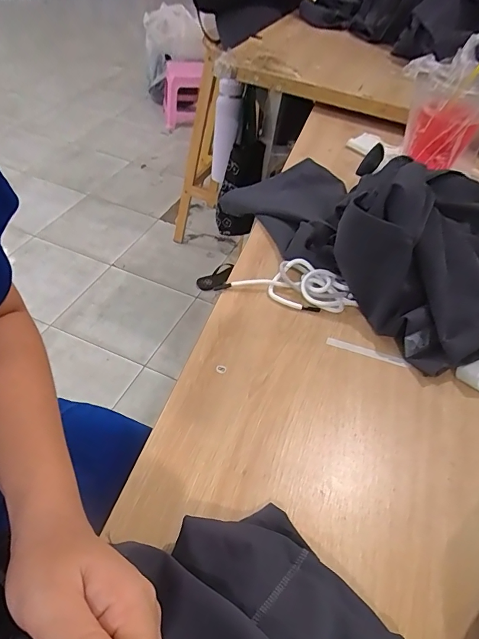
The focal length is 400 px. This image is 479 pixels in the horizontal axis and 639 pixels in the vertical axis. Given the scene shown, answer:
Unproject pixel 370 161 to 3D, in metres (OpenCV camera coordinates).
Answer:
(0.169, -0.198, 0.602)

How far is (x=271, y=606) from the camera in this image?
246 millimetres

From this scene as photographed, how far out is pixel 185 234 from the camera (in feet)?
6.56

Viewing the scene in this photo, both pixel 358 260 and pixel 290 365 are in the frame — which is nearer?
pixel 290 365

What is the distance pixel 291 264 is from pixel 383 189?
13.0cm

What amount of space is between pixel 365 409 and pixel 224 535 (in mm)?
219

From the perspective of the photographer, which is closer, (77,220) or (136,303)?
(136,303)

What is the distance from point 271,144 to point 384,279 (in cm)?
94.0

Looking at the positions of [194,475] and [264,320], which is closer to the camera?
[194,475]

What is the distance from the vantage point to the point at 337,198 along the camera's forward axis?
0.69 meters

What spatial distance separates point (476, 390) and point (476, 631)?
0.815 feet

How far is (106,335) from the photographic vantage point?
4.766 ft

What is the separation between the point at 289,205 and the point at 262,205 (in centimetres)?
4.2

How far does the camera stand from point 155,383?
132.9cm

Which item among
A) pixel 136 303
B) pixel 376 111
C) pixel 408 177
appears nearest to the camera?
pixel 408 177

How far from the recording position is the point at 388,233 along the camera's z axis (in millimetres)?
486

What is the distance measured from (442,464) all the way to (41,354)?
1.263 ft

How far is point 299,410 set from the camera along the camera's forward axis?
1.360 ft

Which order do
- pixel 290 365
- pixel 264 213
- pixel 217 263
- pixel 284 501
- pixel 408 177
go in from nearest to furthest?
pixel 284 501
pixel 290 365
pixel 408 177
pixel 264 213
pixel 217 263

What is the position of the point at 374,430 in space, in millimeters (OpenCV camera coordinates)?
(138, 118, 412)

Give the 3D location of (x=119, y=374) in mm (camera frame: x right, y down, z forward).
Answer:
(-421, 199, 1345)

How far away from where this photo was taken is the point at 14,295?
32.1cm

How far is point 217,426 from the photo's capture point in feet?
1.27
